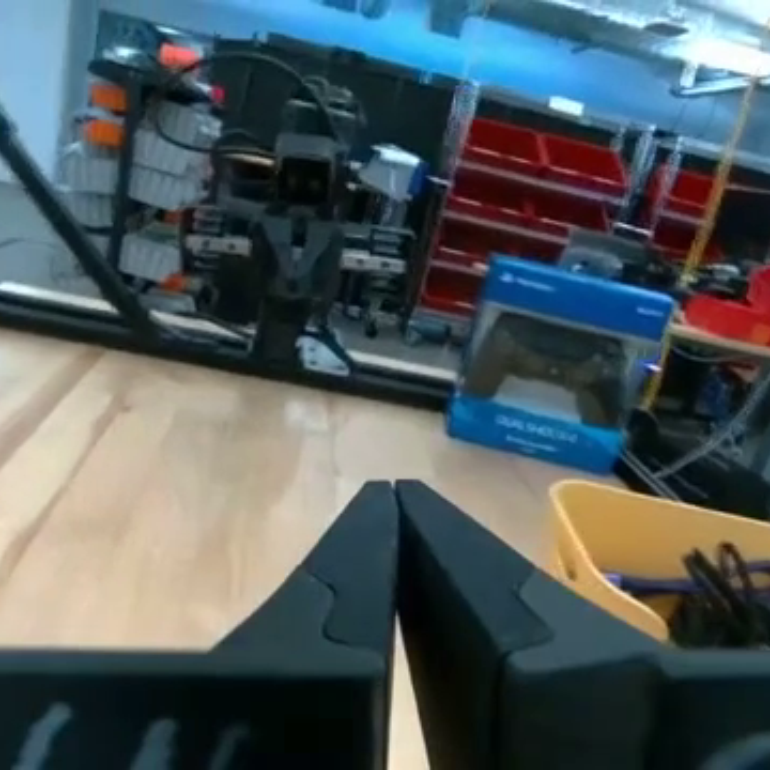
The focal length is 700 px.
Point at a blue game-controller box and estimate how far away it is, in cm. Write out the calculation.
Location: (567, 328)
Opposite edges: (535, 456), (584, 275)
Size in the image = sqrt((584 - 535)^2 + (456 - 275)^2) = 188 px
Real size: about 18.4 cm
Depth = focal length * real size / size in the image = 700 * 18.4 / 188 = 68.5 cm
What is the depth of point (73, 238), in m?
0.697
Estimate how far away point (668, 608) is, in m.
0.430
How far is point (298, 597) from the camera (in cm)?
6.7
